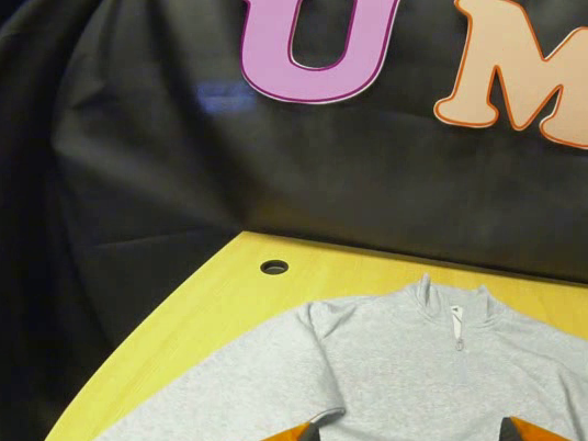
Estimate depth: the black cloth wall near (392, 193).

0.637 m

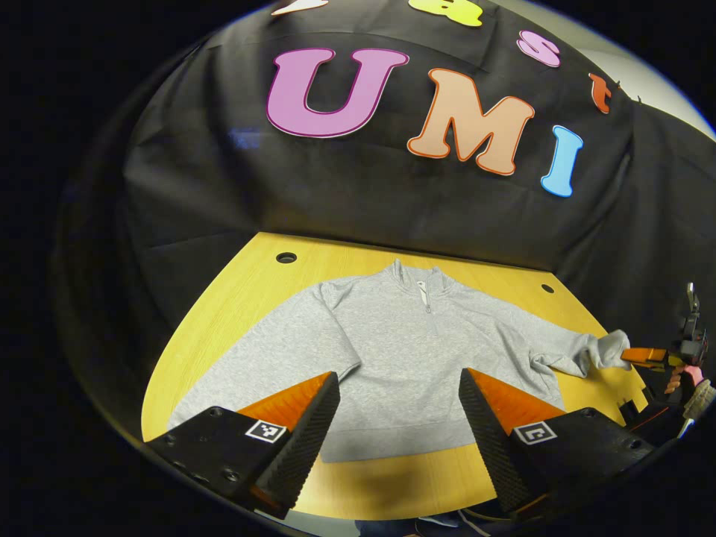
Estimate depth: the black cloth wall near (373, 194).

0.590 m

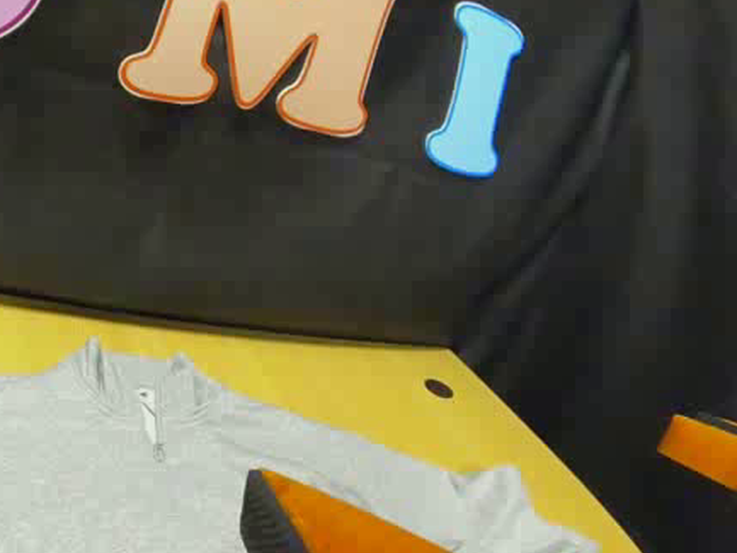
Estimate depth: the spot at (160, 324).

0.663 m

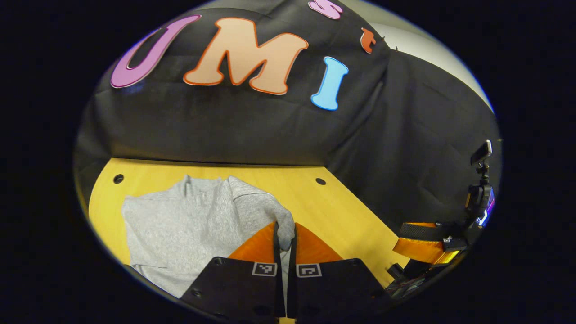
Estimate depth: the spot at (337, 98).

0.517 m

